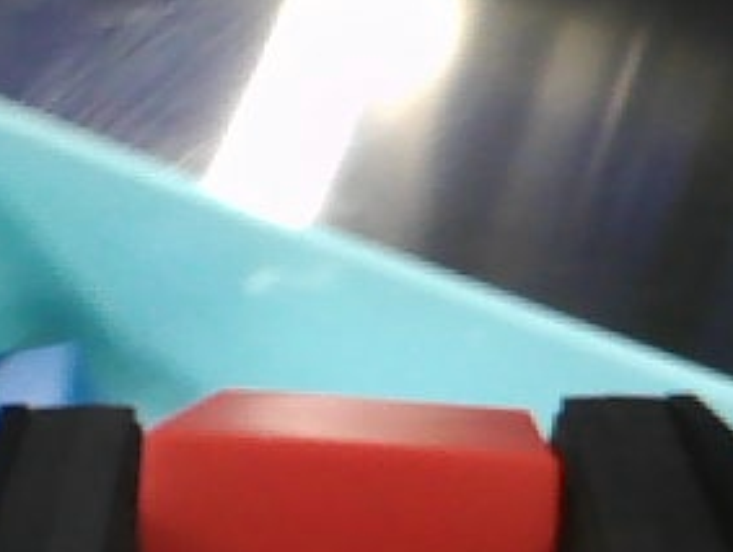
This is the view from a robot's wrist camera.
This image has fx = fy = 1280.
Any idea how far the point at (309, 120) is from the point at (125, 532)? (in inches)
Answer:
Roughly 15 inches.
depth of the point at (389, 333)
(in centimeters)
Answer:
The point at (389, 333) sits about 31 centimeters away.
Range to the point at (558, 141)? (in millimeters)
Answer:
449 millimeters.
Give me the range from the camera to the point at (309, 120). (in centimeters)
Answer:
Around 47 centimeters.
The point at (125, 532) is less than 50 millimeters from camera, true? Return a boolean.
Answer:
false
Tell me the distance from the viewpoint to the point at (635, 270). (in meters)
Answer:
About 0.41 meters.
